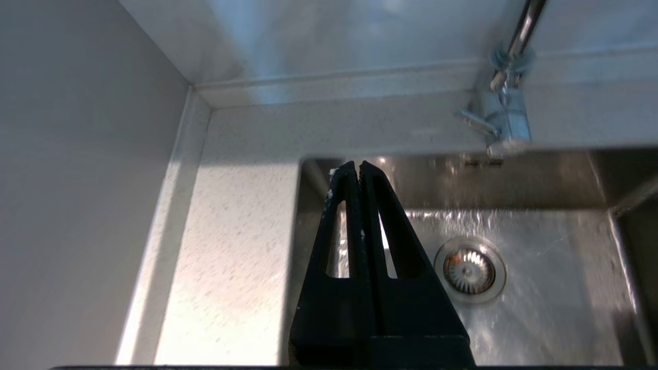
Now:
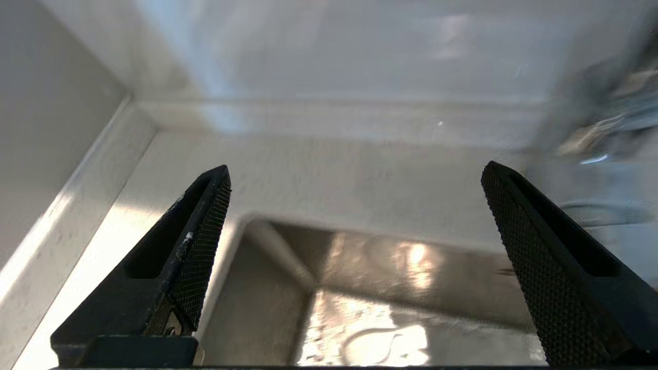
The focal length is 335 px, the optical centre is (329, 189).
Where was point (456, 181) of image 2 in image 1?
[434, 114]
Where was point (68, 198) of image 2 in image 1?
[177, 164]
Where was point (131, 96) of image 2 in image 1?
[192, 87]
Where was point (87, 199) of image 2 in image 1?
[187, 164]
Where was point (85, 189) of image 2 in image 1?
[184, 158]
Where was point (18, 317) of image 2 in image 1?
[173, 243]
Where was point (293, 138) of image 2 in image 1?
[320, 102]
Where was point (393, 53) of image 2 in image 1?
[388, 38]
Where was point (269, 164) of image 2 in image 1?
[309, 122]
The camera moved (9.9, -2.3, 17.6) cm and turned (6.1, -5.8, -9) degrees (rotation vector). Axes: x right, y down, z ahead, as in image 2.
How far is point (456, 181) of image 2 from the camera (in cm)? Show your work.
In image 1: (434, 114)
Lens distortion: small
Corrected for the turn = (434, 114) rotated by (-6.1, 5.8, 9) degrees = (479, 169)
Shift in x = 479 - 456 = 23 px
Pixels from centre = 479 - 329 = 150 px
Depth = (focal length * move right - pixels from centre * move ahead) / shift = (335 * 9.9 - 150 * 17.6) / 23 = (3316.5 - 2640) / 23 = 676.5 / 23 = 29.4 cm
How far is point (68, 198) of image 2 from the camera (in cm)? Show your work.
In image 1: (177, 164)
Lens distortion: small
Corrected for the turn = (177, 164) rotated by (-6.1, 5.8, 9) degrees = (220, 180)
Shift in x = 220 - 68 = 152 px
Pixels from centre = 220 - 329 = -109 px
Depth = (focal length * move right - pixels from centre * move ahead) / shift = (335 * 9.9 - (-109) * 17.6) / 152 = (3316.5 - (-1918.4)) / 152 = 5234.9 / 152 = 34.4 cm
